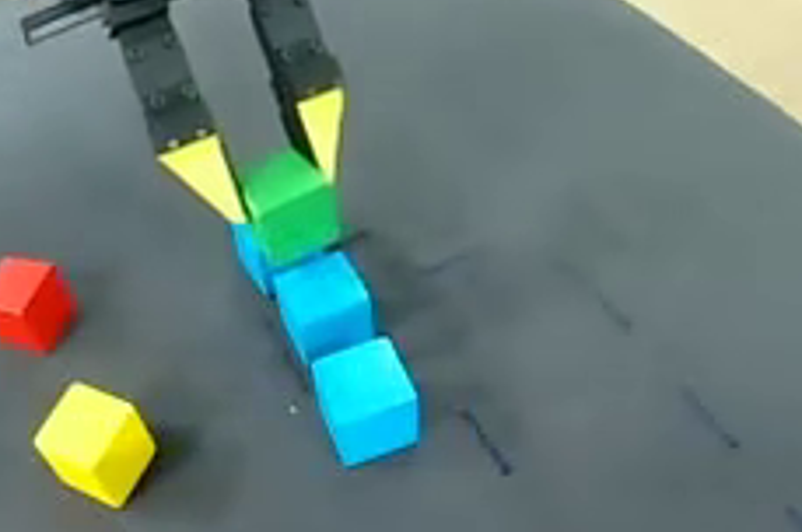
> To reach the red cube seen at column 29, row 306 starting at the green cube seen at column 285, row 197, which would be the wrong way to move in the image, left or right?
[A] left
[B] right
B
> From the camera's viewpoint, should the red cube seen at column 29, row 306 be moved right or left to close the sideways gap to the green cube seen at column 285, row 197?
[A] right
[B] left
A
